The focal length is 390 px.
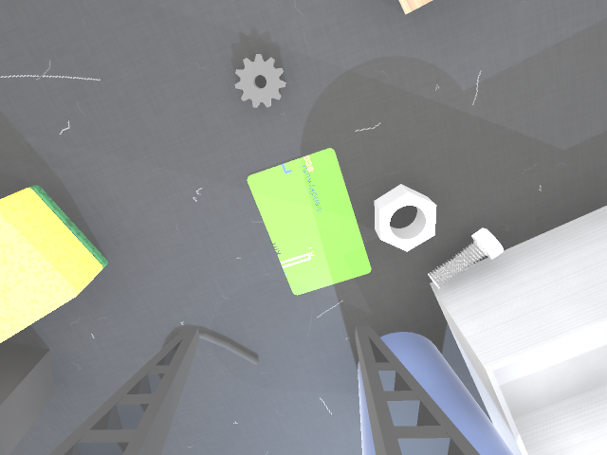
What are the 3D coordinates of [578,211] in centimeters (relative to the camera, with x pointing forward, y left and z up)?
(24.1, -17.1, 1.0)

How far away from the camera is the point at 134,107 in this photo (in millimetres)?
212

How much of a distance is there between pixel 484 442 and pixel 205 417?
203mm

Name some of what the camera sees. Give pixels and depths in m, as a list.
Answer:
- gear [250,78]: 0.200 m
- nut [411,231]: 0.233 m
- bolt [471,252]: 0.236 m
- card [310,221]: 0.238 m

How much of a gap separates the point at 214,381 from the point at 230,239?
0.378 ft

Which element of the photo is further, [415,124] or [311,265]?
[311,265]

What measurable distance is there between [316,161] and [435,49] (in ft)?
0.283

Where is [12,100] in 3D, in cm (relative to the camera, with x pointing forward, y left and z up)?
(20.9, 15.7, 6.9)

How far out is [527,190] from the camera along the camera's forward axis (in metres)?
0.235

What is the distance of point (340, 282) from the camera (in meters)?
0.256

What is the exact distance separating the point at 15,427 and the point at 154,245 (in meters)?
0.143

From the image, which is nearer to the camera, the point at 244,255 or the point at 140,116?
the point at 140,116

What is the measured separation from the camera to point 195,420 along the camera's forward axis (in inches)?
11.71

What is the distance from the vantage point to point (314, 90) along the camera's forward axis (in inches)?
8.30

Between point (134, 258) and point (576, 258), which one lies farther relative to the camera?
point (134, 258)

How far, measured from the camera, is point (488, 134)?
222 millimetres

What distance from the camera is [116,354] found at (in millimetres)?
273

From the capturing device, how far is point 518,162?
22.8cm
